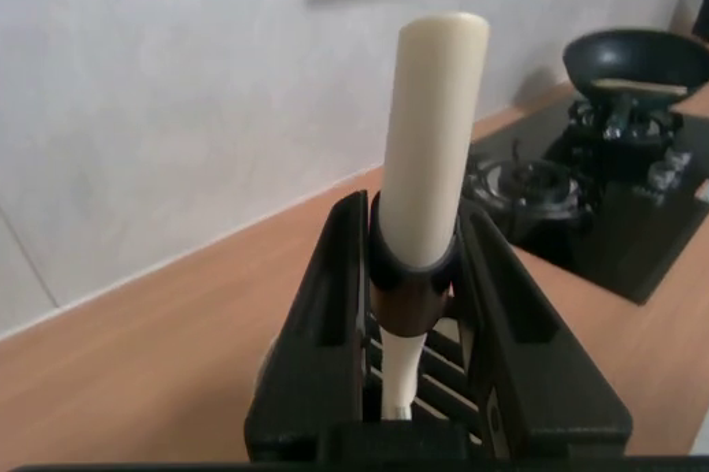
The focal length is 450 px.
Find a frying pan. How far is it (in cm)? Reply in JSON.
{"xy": [639, 55], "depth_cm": 86.8}
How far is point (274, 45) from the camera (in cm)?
61.6
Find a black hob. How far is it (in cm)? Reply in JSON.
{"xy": [600, 203], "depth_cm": 64.2}
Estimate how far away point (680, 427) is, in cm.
38.3
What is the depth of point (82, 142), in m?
0.493
